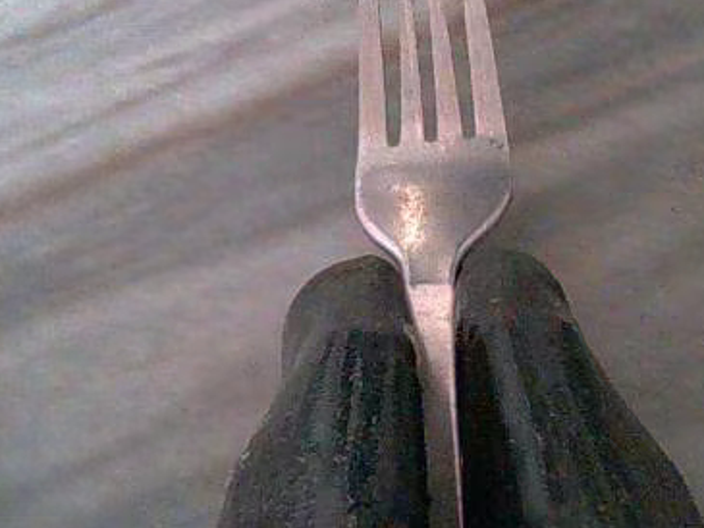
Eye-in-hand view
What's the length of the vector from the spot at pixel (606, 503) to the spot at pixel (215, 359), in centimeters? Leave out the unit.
6.4
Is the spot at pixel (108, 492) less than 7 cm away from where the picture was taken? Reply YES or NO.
NO
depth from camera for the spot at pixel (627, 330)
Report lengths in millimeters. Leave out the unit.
95
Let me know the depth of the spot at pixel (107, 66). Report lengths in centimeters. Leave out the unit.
17.5
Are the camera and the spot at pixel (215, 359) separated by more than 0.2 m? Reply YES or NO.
NO
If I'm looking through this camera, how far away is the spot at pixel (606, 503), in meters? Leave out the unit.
0.063
